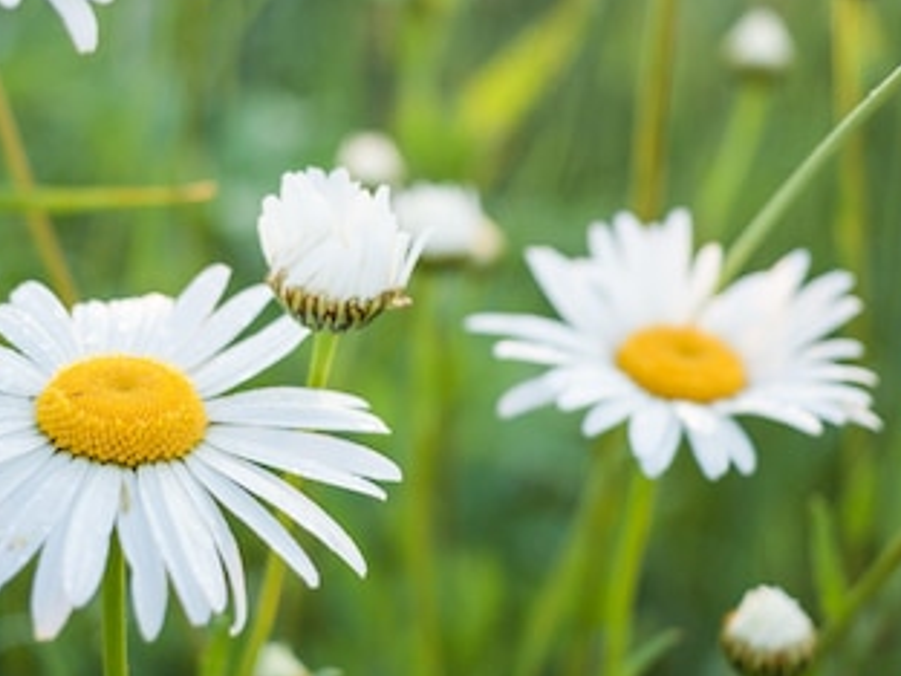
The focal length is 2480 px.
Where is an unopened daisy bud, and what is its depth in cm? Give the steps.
Position in the image: (333, 249)
Edges: (284, 177), (379, 313)
Size in pixels = √((379 - 284)² + (313 - 177)²) = 166 px
Actual size ≈ 1.5 cm
Distance from the camera = focal length × actual size / size in pixels = 2480 × 1.5 / 166 = 22.4 cm
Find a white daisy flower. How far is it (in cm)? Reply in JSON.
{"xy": [111, 452], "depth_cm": 21.5}
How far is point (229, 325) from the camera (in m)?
0.235
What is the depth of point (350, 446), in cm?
22.2
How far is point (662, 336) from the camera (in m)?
0.279
